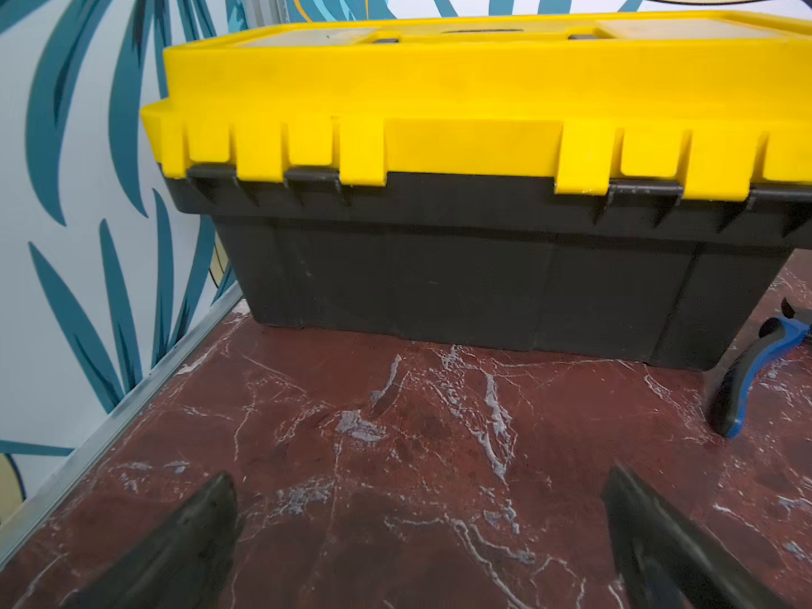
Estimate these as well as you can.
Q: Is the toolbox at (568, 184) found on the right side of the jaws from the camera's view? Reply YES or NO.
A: YES.
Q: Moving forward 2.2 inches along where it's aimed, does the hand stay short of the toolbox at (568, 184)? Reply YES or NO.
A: YES.
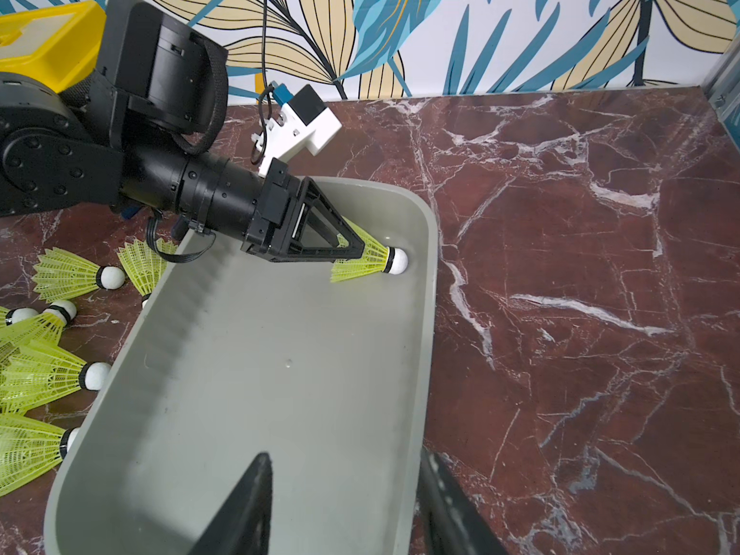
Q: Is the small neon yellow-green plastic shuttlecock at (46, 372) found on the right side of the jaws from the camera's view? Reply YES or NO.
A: NO.
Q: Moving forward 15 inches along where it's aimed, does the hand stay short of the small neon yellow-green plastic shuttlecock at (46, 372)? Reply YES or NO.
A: NO.
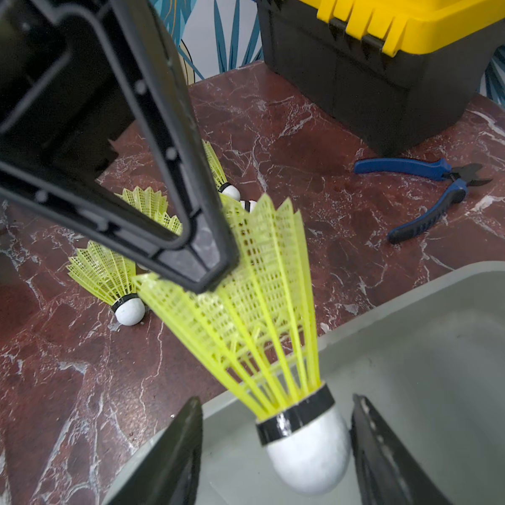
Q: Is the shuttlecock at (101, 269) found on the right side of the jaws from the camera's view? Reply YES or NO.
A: NO.
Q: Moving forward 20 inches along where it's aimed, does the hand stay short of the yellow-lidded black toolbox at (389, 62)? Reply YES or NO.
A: NO.
